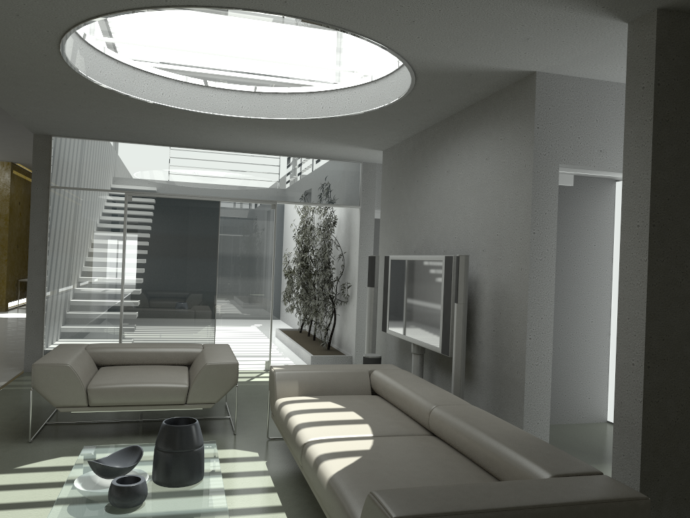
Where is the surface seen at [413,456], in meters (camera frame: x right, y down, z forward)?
(0.34, 0.99, 2.99)

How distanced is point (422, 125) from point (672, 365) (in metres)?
3.33

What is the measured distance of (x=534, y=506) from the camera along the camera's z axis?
6.77 feet

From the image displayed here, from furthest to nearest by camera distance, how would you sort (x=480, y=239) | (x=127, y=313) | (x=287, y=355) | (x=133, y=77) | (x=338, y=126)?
(x=287, y=355)
(x=127, y=313)
(x=338, y=126)
(x=133, y=77)
(x=480, y=239)

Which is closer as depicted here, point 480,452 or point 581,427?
point 480,452

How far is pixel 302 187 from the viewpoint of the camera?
24.9ft

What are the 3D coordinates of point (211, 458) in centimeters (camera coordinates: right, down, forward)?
(-79, 118, 352)

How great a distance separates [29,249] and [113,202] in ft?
3.46

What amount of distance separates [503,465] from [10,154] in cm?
1251

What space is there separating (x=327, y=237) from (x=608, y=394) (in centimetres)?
485

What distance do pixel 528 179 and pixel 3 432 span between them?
168 inches

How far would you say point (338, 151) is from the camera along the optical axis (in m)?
7.13

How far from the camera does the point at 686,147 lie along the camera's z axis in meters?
3.01

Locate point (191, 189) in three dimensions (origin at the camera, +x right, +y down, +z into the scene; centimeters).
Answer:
(-186, -85, 724)

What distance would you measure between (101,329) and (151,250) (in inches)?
42.5

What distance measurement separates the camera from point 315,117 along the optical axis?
18.0 feet

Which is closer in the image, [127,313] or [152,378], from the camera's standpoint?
[152,378]

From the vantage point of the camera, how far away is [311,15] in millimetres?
3201

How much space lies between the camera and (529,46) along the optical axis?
139 inches

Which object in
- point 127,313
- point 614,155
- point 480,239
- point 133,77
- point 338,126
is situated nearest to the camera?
point 614,155

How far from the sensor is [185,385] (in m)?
4.58

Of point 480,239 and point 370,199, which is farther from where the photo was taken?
point 370,199

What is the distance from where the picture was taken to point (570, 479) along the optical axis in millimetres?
2326
